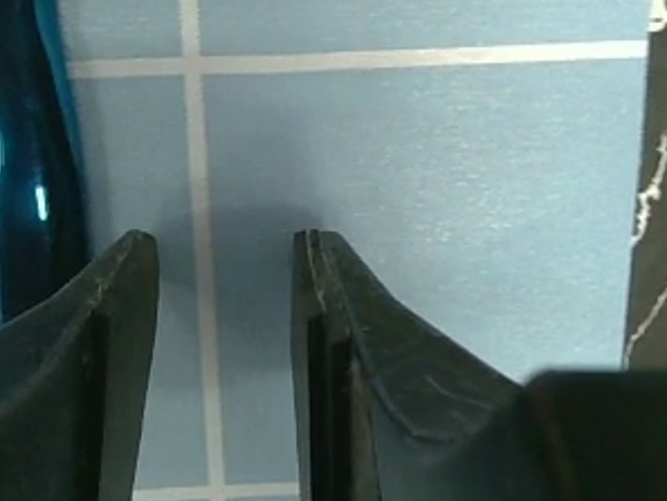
Prompt: Tell me how far into the scene the spot at pixel (470, 457) sits, measured from the camera.
Response: About 0.046 meters

Prompt: Could you figure out which of the spot at pixel (209, 124) and the spot at pixel (37, 396) is farther away?
Response: The spot at pixel (209, 124)

Prompt: What distance separates the spot at pixel (259, 12) from the camera?
Response: About 0.137 meters

Prompt: What's the distance to the spot at pixel (232, 243) from the camera position?
Response: About 0.153 meters

Prompt: Find the depth of the spot at pixel (218, 257).
Response: About 0.154 meters

Prompt: The spot at pixel (209, 124) and the spot at pixel (37, 396): distance?
Response: About 0.074 meters

